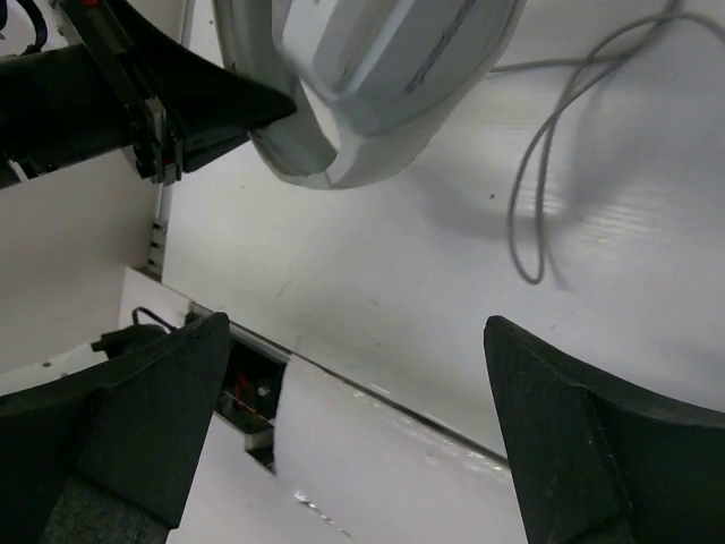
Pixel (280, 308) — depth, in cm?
50.4 cm
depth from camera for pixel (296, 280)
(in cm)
48.8 cm
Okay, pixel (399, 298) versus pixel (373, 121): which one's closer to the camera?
pixel (373, 121)
